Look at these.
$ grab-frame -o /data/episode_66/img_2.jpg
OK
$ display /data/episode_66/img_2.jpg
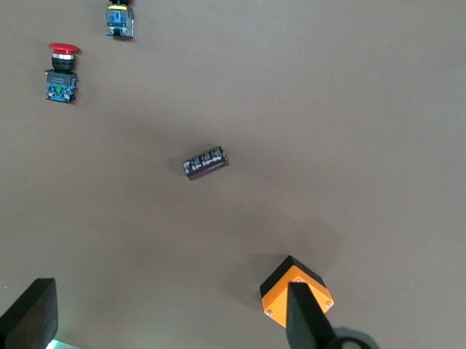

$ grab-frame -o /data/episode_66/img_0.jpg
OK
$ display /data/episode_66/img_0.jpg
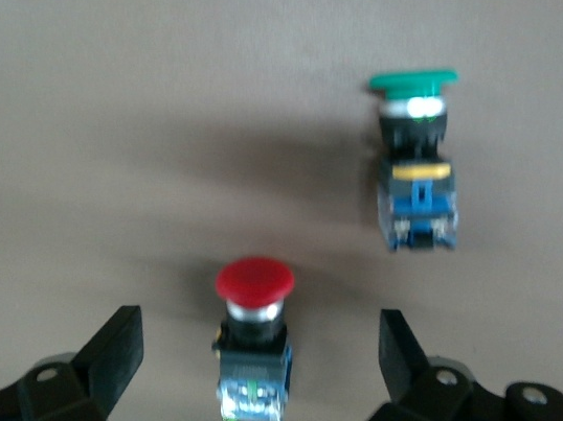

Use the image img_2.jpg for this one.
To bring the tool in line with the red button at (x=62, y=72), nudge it left.
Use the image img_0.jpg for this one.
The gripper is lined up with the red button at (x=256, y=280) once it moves 6 mm left and 3 mm up.
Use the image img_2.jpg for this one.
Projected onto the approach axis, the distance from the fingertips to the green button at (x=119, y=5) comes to 369 mm.
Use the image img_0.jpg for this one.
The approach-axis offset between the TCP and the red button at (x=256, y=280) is 34 mm.
